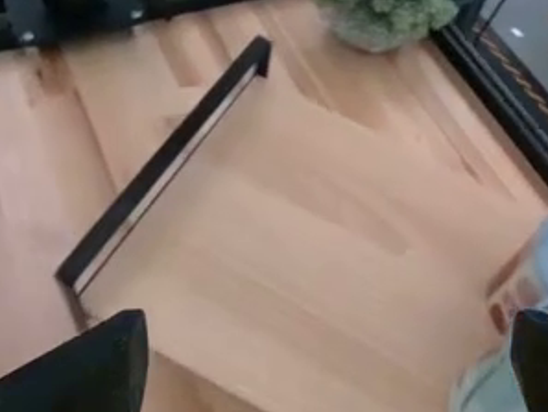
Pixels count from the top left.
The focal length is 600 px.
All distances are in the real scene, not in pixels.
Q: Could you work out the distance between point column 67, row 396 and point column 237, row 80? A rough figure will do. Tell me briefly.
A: The distance is about 31 cm.
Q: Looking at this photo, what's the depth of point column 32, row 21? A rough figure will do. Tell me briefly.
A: Roughly 59 cm.
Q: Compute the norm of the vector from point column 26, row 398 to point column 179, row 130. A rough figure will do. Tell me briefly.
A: ~28 cm
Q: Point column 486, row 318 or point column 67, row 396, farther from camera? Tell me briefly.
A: My answer is point column 486, row 318.
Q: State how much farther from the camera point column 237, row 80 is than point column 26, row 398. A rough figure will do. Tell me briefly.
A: Around 30 cm, I think.
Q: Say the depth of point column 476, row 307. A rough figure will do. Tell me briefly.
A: Maybe 33 cm.
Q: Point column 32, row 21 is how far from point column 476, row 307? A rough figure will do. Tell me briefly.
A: Somewhere around 50 cm.
